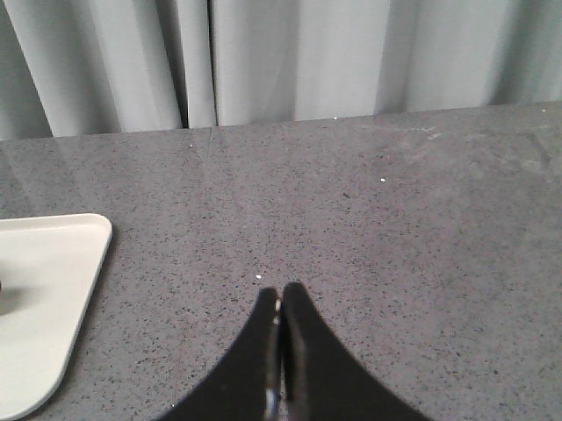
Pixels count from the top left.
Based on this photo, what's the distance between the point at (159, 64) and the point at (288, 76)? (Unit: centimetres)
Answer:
around 18.5 centimetres
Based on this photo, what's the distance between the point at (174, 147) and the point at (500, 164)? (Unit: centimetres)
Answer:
around 42.2 centimetres
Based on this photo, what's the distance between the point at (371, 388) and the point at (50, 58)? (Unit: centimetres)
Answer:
around 62.9 centimetres
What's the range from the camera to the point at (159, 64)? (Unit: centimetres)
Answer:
around 58.3 centimetres
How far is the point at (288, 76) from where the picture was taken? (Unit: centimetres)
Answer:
around 64.5 centimetres
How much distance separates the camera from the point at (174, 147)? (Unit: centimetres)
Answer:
around 59.9 centimetres
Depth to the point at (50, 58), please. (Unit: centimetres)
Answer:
around 57.0 centimetres
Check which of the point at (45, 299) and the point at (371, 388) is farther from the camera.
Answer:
the point at (45, 299)
